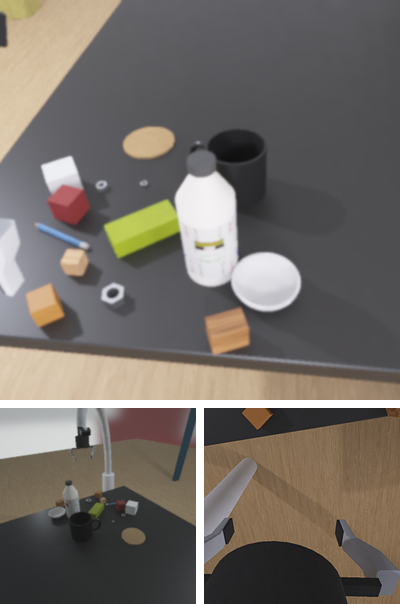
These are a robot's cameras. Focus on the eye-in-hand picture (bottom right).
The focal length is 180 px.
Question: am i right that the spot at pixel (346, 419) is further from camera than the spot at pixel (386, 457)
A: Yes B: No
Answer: B

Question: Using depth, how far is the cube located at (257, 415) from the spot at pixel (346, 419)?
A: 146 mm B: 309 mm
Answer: A

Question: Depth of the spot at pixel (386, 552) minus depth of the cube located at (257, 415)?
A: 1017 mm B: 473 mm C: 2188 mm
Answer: A

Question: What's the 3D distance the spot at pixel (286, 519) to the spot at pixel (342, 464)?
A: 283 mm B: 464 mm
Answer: B

